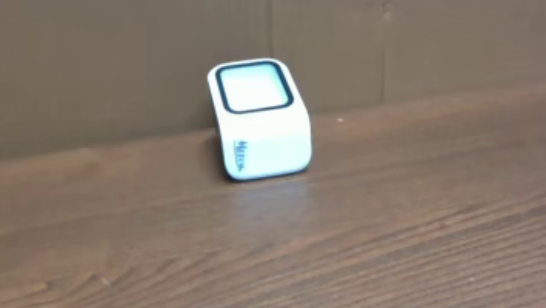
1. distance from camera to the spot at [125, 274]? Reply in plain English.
The z-distance from the camera to the spot at [125, 274] is 380mm.
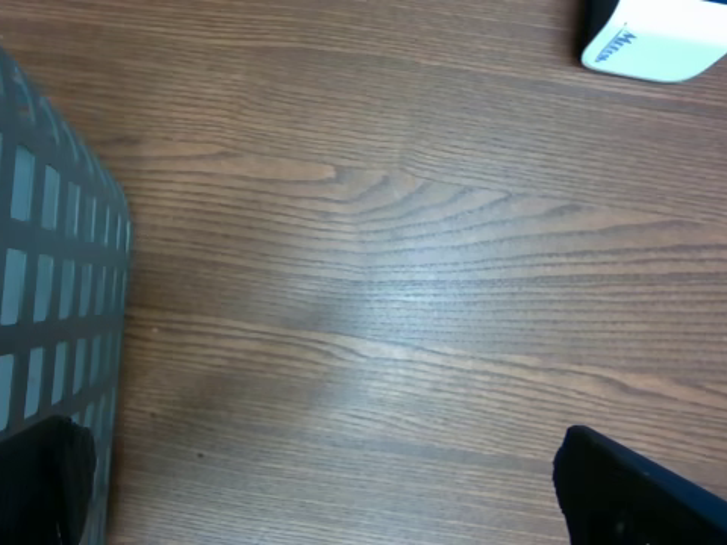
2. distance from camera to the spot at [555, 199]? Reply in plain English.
The z-distance from the camera to the spot at [555, 199] is 382mm.
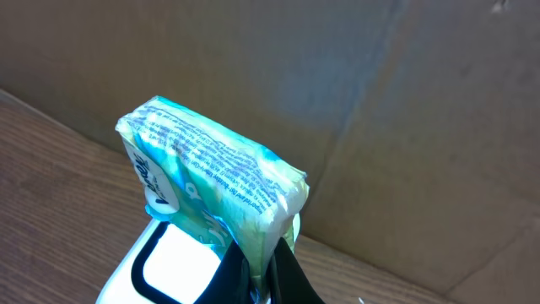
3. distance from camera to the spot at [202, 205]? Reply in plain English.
The z-distance from the camera to the spot at [202, 205] is 89mm.
